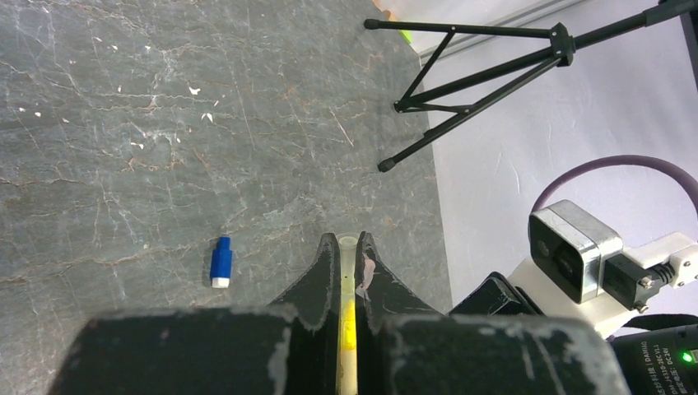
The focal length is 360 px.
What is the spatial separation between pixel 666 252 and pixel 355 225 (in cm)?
35.7

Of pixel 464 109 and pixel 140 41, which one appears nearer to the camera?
pixel 140 41

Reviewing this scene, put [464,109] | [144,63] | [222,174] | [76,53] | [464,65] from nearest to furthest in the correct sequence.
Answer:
[76,53] → [144,63] → [222,174] → [464,109] → [464,65]

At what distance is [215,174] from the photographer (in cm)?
31.4

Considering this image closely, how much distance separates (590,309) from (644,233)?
59.1 cm

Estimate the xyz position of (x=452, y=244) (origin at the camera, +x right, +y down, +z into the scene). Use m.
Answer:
(0.219, 0.104, 0.798)

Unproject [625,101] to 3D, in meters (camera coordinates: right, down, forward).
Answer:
(0.512, -0.184, 0.666)

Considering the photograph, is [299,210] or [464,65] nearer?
[299,210]

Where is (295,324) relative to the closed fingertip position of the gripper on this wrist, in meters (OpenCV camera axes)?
(-0.004, -0.005, -0.111)

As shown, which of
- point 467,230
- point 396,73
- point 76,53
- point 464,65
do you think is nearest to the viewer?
point 76,53

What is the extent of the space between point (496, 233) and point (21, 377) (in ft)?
2.45

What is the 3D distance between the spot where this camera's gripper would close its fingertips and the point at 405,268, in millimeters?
462

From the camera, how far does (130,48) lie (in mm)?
270

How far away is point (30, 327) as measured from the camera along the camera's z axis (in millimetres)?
195

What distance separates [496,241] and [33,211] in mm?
743

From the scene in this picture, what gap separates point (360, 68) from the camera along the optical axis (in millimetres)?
589

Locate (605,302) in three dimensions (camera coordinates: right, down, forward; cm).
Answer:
(13.0, 5.4, 18.3)

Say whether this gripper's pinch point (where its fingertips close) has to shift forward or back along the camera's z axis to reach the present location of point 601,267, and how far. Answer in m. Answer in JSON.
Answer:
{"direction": "forward", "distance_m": 0.026}

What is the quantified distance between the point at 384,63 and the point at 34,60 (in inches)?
21.79

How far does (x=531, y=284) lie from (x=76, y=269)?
0.28m

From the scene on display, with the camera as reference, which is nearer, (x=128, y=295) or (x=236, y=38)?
(x=128, y=295)

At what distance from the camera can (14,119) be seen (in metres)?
0.21

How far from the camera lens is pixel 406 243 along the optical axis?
2.016ft

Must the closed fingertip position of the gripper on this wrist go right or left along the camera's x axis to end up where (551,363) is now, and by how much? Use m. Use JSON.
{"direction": "right", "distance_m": 0.019}

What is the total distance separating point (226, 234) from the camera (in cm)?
31.3

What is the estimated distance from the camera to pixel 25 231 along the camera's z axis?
200 millimetres

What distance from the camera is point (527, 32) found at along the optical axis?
0.53 m
